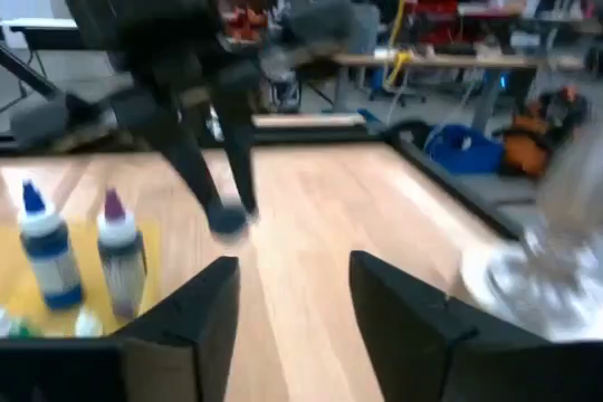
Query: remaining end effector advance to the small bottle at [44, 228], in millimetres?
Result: about 156 mm
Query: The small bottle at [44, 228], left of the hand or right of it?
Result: left
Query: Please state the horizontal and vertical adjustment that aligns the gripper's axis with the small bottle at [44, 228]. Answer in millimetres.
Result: 180 mm to the left / 60 mm down
